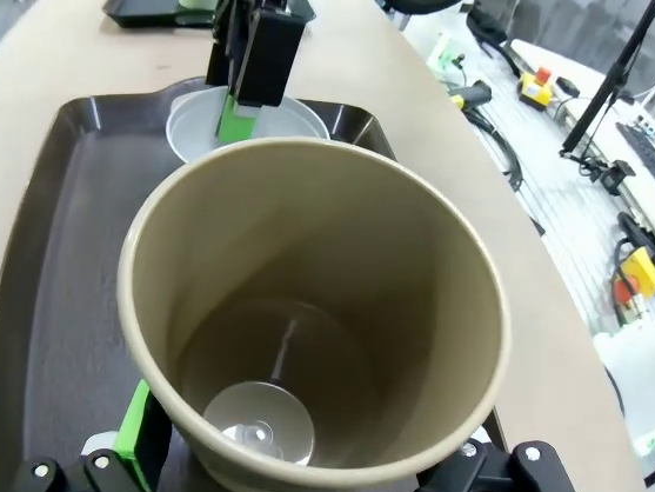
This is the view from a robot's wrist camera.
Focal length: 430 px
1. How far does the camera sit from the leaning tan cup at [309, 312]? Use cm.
16.6
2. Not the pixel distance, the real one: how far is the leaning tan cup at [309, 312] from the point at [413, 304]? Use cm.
5.3
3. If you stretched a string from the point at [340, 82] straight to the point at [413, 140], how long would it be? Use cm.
11.5
